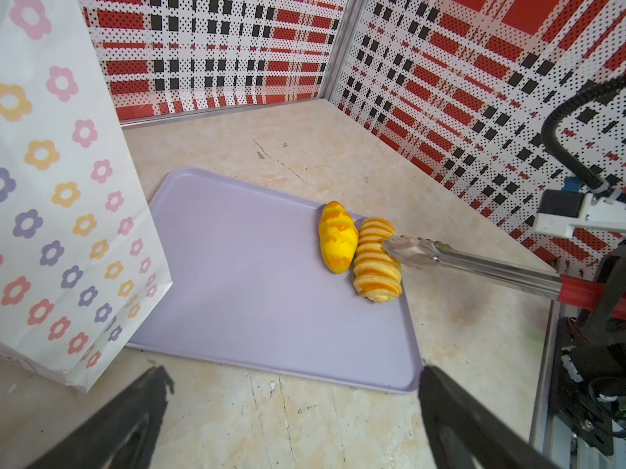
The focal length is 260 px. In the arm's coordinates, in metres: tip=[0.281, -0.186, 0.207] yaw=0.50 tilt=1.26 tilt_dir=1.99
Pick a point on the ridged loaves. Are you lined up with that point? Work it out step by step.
Ridged loaves: pixel (376, 260)
Going straight down, the gripper lands at: (235, 460)
Error right in the image: about 0.164 m
Error up in the image: about 0.207 m
Image right, in the arm's axes = (cos(yaw), sin(yaw)) = (cos(0.50), sin(0.50)) = (0.878, 0.479)
Image up, in the arm's axes = (-sin(yaw), cos(yaw)) = (-0.479, 0.878)
Move = error right * image right + error up * image up = 0.164 * (0.878, 0.479) + 0.207 * (-0.479, 0.878) = (0.045, 0.260) m
Target = tip + move = (0.281, -0.186) + (0.045, 0.260) = (0.326, 0.074) m
Length of the move = sqrt(0.045^2 + 0.260^2) = 0.264 m
Lined up (within 0.02 m)? 0.264 >= 0.02, so no
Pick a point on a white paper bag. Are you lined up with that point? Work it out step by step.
White paper bag: pixel (13, 182)
Going straight down, the gripper lands at: (235, 460)
Error right in the image: about -0.127 m
Error up in the image: about 0.067 m
Image right, in the arm's axes = (cos(yaw), sin(yaw)) = (cos(0.50), sin(0.50)) = (0.878, 0.479)
Image up, in the arm's axes = (-sin(yaw), cos(yaw)) = (-0.479, 0.878)
Move = error right * image right + error up * image up = -0.127 * (0.878, 0.479) + 0.067 * (-0.479, 0.878) = (-0.144, -0.002) m
Target = tip + move = (0.281, -0.186) + (-0.144, -0.002) = (0.137, -0.188) m
Length of the move = sqrt((-0.144)^2 + (-0.002)^2) = 0.144 m
Lined up (within 0.02 m)? 0.144 >= 0.02, so no
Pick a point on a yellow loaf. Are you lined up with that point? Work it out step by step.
Yellow loaf: pixel (337, 237)
Going straight down, the gripper lands at: (235, 460)
Error right in the image: about 0.111 m
Error up in the image: about 0.237 m
Image right, in the arm's axes = (cos(yaw), sin(yaw)) = (cos(0.50), sin(0.50)) = (0.878, 0.479)
Image up, in the arm's axes = (-sin(yaw), cos(yaw)) = (-0.479, 0.878)
Move = error right * image right + error up * image up = 0.111 * (0.878, 0.479) + 0.237 * (-0.479, 0.878) = (-0.016, 0.261) m
Target = tip + move = (0.281, -0.186) + (-0.016, 0.261) = (0.265, 0.075) m
Length of the move = sqrt((-0.016)^2 + 0.261^2) = 0.261 m
Lined up (within 0.02 m)? 0.261 >= 0.02, so no
